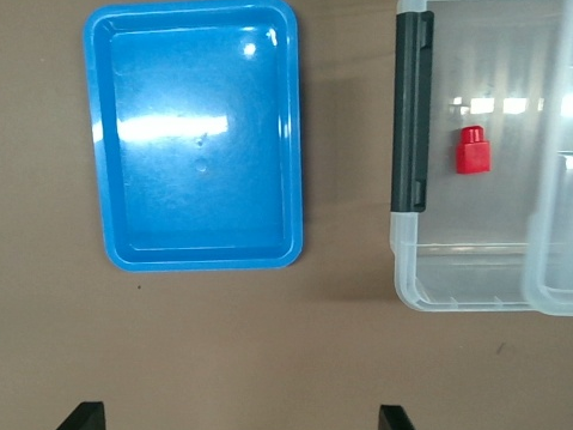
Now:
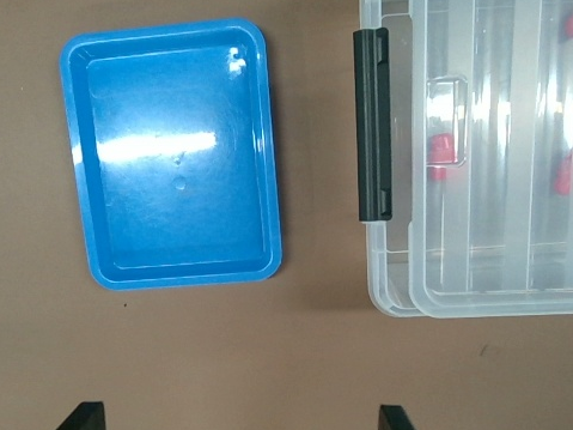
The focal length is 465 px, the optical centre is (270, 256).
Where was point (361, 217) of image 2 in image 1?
[393, 208]
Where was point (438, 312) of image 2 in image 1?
[462, 308]
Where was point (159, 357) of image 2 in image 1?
[172, 341]
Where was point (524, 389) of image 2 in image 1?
[539, 390]
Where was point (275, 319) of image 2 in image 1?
[291, 308]
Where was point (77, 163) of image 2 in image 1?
[97, 140]
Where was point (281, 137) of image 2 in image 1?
[307, 122]
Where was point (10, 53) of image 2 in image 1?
[31, 22]
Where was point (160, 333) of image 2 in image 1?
[174, 317]
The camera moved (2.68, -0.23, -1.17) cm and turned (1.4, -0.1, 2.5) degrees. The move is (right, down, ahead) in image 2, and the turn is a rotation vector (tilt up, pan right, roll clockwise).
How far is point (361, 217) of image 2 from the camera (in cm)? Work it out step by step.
Match in image 1: (393, 208)
Lens distortion: small
Corrected for the turn = (393, 208) rotated by (-1.4, 0.1, -2.5) degrees = (392, 214)
Parallax in x = 392 - 361 = 31 px
Pixels from centre = 392 - 270 = 122 px
Depth = (focal length * move right - pixels from centre * move ahead) / parallax = (465 * 2.68 - 122 * (-1.17)) / 31 = (1246.2 - (-142.74)) / 31 = 1388.94 / 31 = 44.8 cm
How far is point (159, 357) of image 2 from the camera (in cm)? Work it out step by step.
Match in image 1: (172, 341)
Lens distortion: small
Corrected for the turn = (172, 341) rotated by (-1.4, 0.1, -2.5) degrees = (176, 357)
Parallax in x = 176 - 159 = 17 px
Pixels from centre = 176 - 270 = -94 px
Depth = (focal length * move right - pixels from centre * move ahead) / parallax = (465 * 2.68 - (-94) * (-1.17)) / 17 = (1246.2 - 109.98) / 17 = 1136.22 / 17 = 66.8 cm
